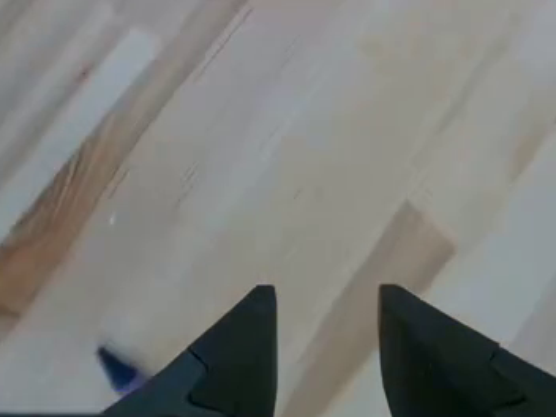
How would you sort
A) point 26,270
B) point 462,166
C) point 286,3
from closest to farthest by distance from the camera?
point 26,270 → point 286,3 → point 462,166

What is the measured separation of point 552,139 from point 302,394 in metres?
0.142

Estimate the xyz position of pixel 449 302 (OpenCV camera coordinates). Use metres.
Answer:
(0.065, 0.036, 0.193)

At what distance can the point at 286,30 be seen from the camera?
0.158 metres

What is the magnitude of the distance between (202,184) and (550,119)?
0.145 meters

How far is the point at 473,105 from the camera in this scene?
18.9 cm

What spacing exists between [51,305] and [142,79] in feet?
0.218

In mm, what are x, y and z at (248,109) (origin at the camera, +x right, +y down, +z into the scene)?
(-9, -30, 155)

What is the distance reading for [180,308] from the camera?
0.153m

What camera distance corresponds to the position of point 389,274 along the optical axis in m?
0.181

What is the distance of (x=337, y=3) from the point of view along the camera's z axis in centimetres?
16.3

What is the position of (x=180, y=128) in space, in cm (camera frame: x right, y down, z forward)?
(-2.8, -2.3, 14.8)

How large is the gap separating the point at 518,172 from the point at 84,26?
0.537 ft

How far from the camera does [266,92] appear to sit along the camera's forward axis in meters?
0.157

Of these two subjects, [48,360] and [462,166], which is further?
[462,166]

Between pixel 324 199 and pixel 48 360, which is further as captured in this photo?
pixel 324 199

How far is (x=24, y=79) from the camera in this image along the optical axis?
0.429 feet

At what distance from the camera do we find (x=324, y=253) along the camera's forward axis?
17.0 centimetres

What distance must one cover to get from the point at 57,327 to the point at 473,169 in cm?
15.1

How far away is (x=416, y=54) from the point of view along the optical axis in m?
0.177

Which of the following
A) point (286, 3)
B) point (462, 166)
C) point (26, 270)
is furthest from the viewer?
point (462, 166)

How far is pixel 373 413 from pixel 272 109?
0.114m

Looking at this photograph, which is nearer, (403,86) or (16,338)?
(16,338)
